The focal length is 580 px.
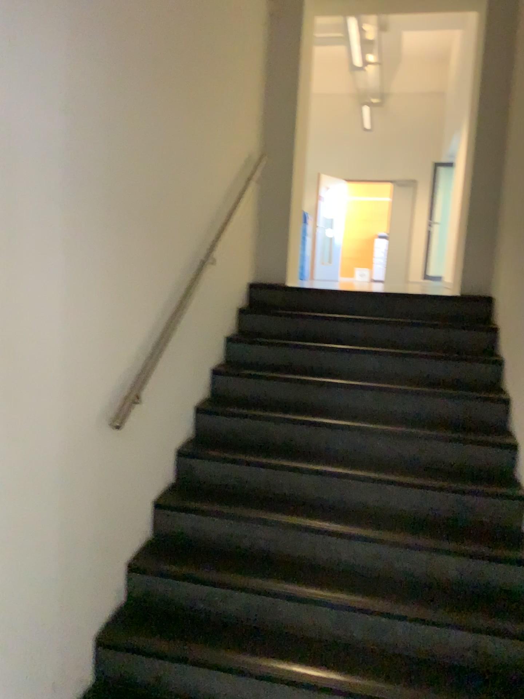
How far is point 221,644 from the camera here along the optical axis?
2229 mm

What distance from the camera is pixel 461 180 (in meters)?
4.08

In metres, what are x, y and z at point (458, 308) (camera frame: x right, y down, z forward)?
(1.33, -0.22, 3.91)

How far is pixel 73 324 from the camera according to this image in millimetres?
1854

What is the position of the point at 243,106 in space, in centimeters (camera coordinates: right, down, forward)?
(-11, -145, 359)

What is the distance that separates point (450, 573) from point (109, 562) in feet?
4.56

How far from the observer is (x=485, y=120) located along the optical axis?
13.0 feet

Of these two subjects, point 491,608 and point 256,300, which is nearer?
point 491,608

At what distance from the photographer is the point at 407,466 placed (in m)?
2.88

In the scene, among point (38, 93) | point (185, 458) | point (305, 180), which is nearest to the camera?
point (38, 93)

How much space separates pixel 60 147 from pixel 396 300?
9.30 ft

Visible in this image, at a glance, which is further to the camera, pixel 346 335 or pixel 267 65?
pixel 267 65

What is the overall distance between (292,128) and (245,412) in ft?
7.75

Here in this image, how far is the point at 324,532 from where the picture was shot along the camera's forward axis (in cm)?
260

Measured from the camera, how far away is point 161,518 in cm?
269

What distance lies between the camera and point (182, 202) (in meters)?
2.72

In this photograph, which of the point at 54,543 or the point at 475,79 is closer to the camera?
the point at 54,543

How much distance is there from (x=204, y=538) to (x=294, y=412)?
884 mm

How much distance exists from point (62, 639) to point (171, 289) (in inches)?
56.6

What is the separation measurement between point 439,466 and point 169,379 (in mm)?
1388

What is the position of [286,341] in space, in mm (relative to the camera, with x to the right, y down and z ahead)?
(165, -3, 3734)

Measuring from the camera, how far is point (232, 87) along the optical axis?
3.33 meters

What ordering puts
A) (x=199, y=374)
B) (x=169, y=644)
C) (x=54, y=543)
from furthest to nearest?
(x=199, y=374) > (x=169, y=644) > (x=54, y=543)
